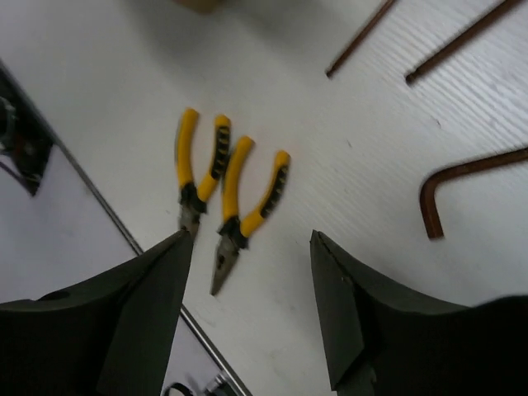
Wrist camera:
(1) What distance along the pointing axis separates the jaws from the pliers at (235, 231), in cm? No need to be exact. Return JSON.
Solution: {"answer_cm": 9}
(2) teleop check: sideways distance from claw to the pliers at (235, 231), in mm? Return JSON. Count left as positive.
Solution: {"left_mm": 21}
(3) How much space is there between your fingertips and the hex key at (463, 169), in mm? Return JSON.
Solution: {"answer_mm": 153}
